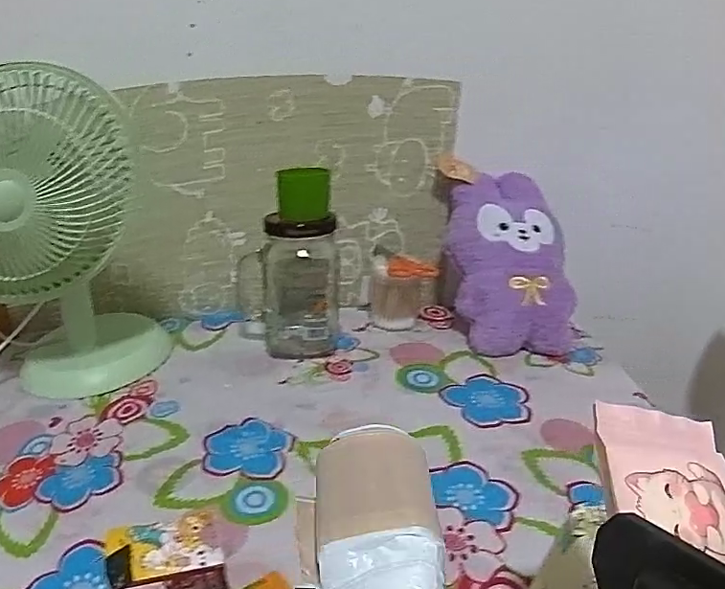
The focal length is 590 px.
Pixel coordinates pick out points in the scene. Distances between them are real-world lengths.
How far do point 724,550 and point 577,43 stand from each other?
0.687 meters

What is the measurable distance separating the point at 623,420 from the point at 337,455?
7.3cm

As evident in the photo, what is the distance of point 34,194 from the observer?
1.373 ft

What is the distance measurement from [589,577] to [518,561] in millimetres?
141

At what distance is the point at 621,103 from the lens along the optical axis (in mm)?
689

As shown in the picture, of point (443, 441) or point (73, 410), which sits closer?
point (443, 441)

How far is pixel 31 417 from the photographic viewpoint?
1.616 ft

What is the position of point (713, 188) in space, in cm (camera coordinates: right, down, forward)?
(49.5, -18.5, 74.1)

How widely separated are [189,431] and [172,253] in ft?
0.929

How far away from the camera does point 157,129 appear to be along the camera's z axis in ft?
2.084

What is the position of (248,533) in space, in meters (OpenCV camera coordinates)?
(-0.076, 0.154, 0.359)

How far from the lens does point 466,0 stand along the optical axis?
62.6 centimetres

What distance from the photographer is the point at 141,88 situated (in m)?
0.615

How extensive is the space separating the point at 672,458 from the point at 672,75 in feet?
2.396

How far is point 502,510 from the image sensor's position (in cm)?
38.3

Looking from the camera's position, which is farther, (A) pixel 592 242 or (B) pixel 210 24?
(A) pixel 592 242

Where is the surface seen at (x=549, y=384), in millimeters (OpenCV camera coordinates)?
(185, 84, 560)

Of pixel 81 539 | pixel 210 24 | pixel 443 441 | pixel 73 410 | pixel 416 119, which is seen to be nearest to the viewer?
pixel 81 539

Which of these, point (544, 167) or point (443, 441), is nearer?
point (443, 441)

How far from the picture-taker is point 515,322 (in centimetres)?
60.3

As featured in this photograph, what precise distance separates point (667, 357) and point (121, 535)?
810mm

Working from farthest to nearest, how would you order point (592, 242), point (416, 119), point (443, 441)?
point (592, 242) → point (416, 119) → point (443, 441)

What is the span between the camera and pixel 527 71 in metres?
0.665
